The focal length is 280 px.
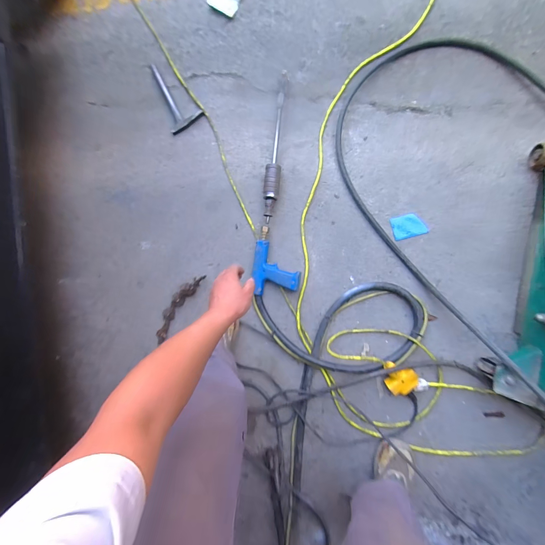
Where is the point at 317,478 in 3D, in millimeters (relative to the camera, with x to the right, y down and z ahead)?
(135, 623, 848)

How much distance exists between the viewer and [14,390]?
0.692 meters

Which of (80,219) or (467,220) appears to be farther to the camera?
(80,219)

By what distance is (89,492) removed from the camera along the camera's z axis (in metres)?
0.199

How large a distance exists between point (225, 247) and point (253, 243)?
9.7cm

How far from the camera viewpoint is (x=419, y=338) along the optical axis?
776mm

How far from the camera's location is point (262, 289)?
831mm

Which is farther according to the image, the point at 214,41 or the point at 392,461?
the point at 214,41

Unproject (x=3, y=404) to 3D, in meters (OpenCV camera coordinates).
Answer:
(-0.650, 0.318, 0.676)

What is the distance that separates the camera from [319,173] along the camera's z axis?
829 mm

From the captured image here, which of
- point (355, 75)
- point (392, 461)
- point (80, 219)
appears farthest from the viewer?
point (80, 219)

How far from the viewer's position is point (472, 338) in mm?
765

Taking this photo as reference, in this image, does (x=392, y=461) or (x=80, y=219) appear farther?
(x=80, y=219)

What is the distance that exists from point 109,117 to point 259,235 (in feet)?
2.281

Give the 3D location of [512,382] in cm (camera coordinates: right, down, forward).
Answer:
(57.6, 26.4, 67.1)

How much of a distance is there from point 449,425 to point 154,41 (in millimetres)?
1488

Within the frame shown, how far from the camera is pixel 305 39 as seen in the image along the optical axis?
2.787 ft

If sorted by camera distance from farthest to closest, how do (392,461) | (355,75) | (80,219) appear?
(80,219) > (355,75) > (392,461)

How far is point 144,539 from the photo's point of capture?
33.1 cm

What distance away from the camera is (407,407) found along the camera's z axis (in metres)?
0.795

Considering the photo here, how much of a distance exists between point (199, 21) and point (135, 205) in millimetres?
620

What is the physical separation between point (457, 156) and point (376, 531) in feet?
2.997

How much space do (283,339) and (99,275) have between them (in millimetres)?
657
